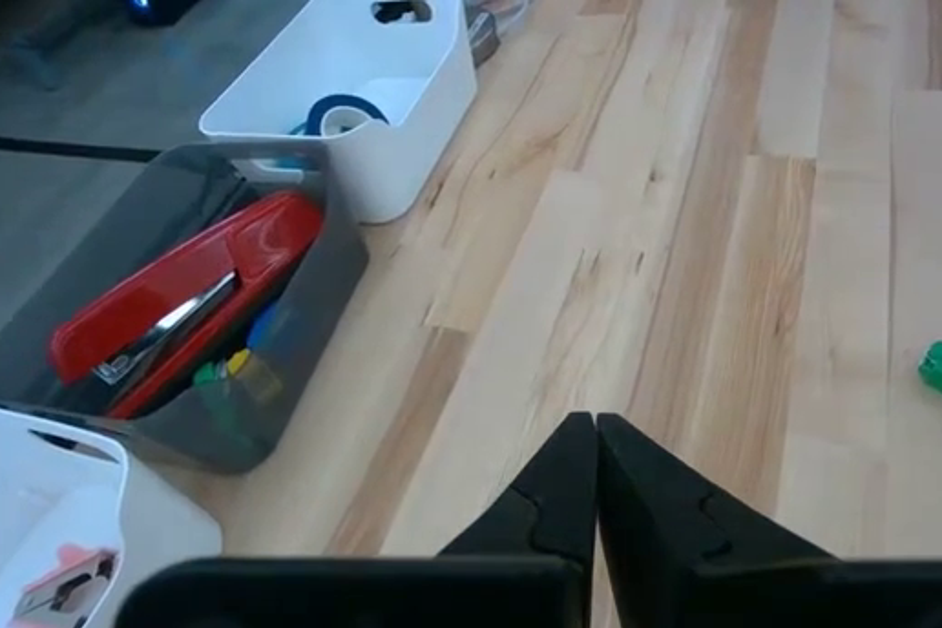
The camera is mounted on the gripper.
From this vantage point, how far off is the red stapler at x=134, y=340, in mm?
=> The depth is 336 millimetres.
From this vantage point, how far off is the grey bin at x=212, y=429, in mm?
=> The depth is 286 millimetres.
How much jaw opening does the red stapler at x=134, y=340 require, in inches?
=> 2.2 inches wide.
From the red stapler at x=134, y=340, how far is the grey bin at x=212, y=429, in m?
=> Just about 0.098 metres.
